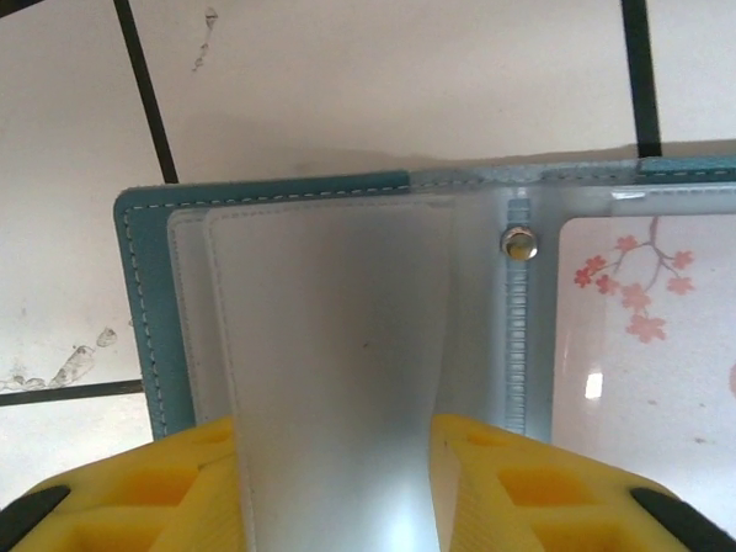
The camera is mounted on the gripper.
<question>Tell me whether the pale credit card at [650, 330] is left or right of the card holder at [143, 306] in the image.</question>
<answer>right</answer>
<question>Down or up — which way should the gripper shift in the frame to approach the card holder at [143, 306]?</question>
<answer>up</answer>
<question>Is it true that advancing the gripper 13 mm would make its fingertips undershoot the card holder at [143, 306]? (Y/N)</question>
<answer>Y.</answer>
